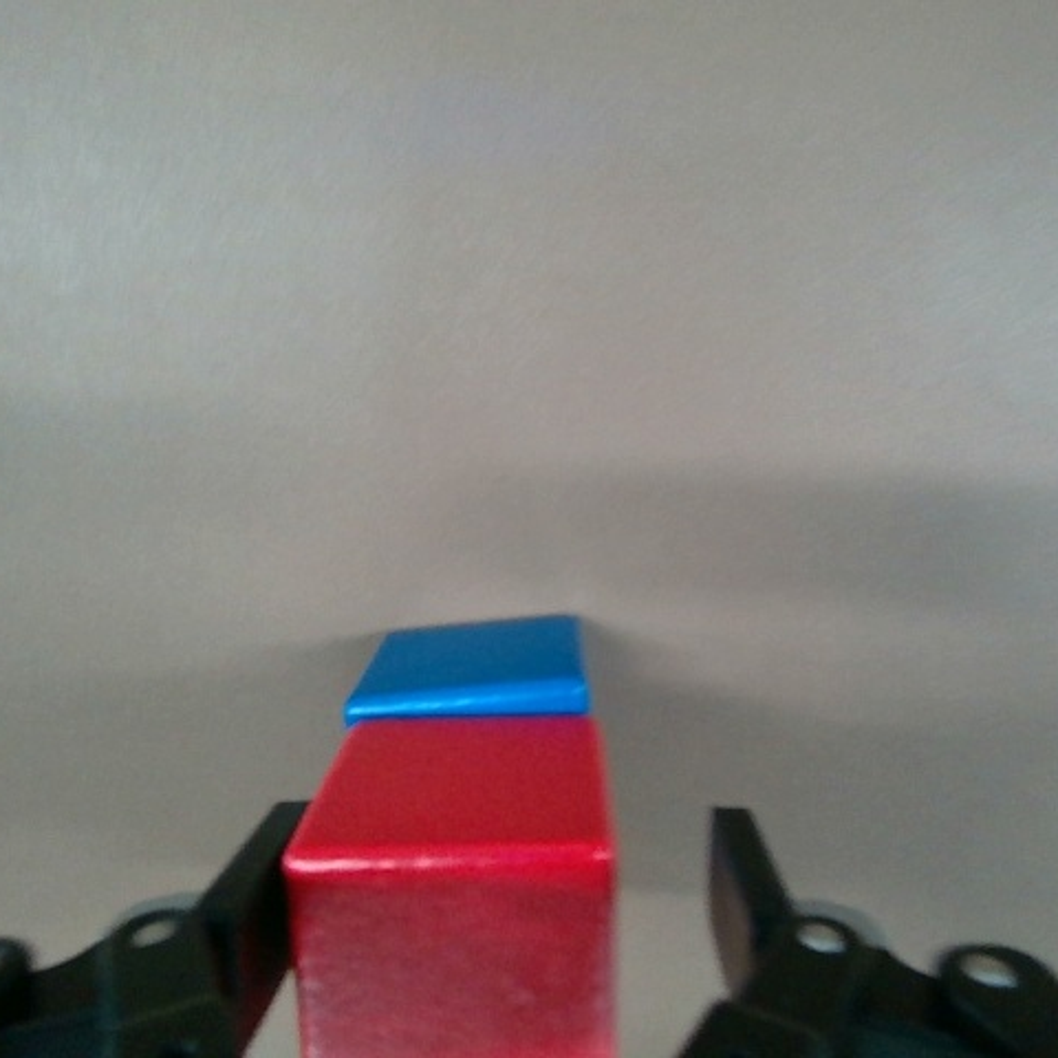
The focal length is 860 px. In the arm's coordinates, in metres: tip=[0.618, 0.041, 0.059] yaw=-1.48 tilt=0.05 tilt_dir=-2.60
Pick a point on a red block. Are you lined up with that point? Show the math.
Red block: at (450, 882)
Where the gripper would land: (520, 843)
Offset right in the image ~ -0.009 m
Offset up in the image ~ 0.015 m (as if seen from straight overhead; perspective puts the point's pixel below the landing spot)
Image right, in the arm's axes = (cos(yaw), sin(yaw)) = (cos(-1.48), sin(-1.48)) = (0.091, -0.996)
Image up, in the arm's axes = (-sin(yaw), cos(yaw)) = (0.996, 0.091)
Move = offset right * image right + offset up * image up = -0.009 * (0.091, -0.996) + 0.015 * (0.996, 0.091) = (0.014, 0.010) m
New position = tip + move = (0.618, 0.041) + (0.014, 0.010) = (0.632, 0.051) m
Length of the move = sqrt(0.014**2 + 0.010**2) = 0.017 m
Lined up (within 0.02 m)? 0.017 < 0.02, so yes
